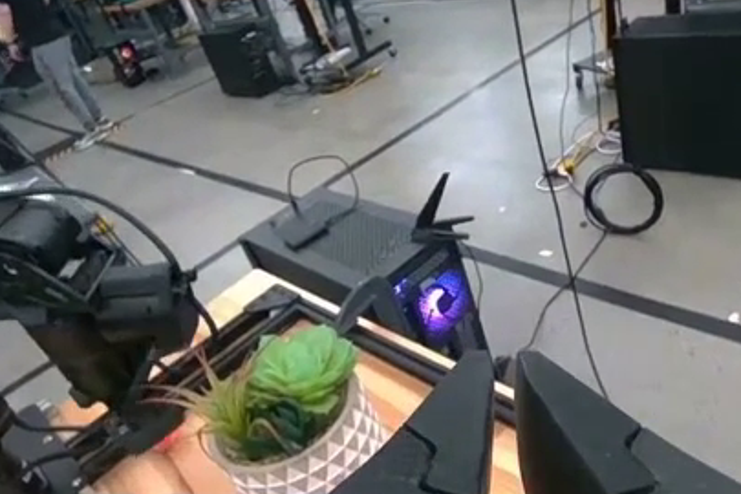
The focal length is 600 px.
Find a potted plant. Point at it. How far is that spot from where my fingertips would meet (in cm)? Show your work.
Where the fingertips would meet: at (509, 375), depth ≈ 10.9 cm
Potted plant: at (293, 425), depth ≈ 45.7 cm
Ahead = object depth - fingertip depth = 45.7 - 10.9 = 34.8 cm
Right of the fingertips ≈ -13.1 cm
Down from the fingertips ≈ 9.7 cm
Straight-line distance = √(ahead² + right² + down²) = √(34.8² + (-13.1)² + 9.7²) = 38.4 cm
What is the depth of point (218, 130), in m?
4.660
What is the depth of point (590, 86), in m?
3.483
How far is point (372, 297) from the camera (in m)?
0.772
